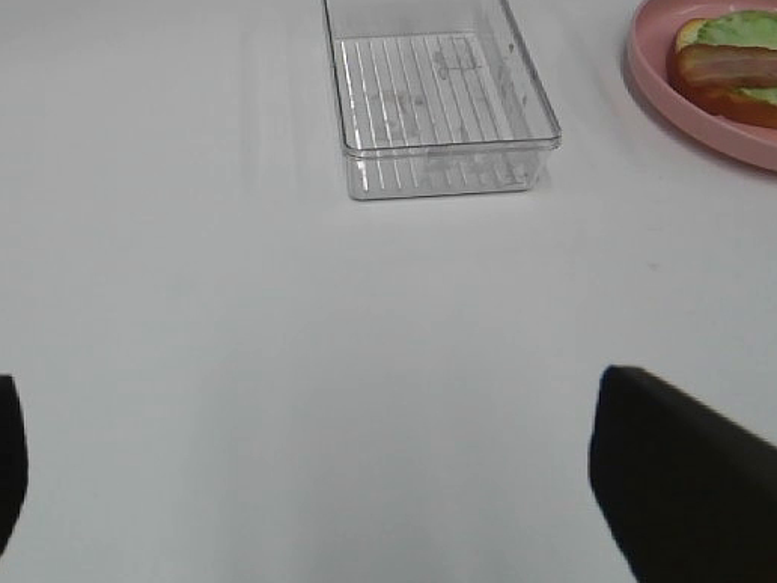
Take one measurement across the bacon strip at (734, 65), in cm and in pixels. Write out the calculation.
Actual span ≈ 2.8 cm
Endpoints: (734, 47), (734, 86)
Span in pixels = 86 - 47 = 39 px
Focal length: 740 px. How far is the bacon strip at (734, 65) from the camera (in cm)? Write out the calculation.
Distance from the camera = focal length · actual span / span in pixels = 740 · 2.8 / 39 = 53.1 cm
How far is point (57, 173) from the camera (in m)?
0.498
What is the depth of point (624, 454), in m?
0.111
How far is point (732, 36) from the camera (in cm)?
54.4
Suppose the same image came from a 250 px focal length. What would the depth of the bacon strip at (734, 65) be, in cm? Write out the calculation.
Distance from the camera = focal length · actual span / span in pixels = 250 · 2.8 / 39 = 17.9 cm
